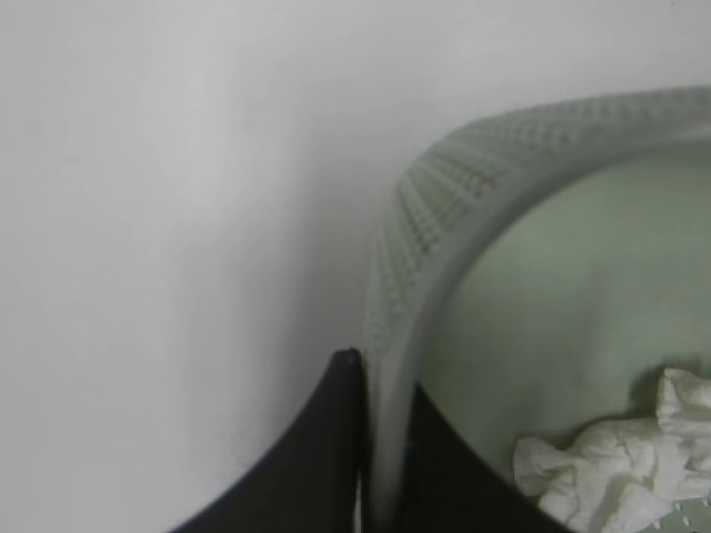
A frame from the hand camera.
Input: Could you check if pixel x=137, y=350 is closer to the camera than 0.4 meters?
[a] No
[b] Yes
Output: [b] Yes
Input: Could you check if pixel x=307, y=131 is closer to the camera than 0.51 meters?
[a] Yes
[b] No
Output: [a] Yes
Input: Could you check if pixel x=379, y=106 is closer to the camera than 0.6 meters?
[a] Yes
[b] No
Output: [a] Yes
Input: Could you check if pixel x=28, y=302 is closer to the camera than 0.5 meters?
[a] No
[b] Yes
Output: [b] Yes
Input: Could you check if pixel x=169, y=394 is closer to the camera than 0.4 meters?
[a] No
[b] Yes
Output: [b] Yes
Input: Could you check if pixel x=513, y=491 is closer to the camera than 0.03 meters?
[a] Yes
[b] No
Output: [b] No
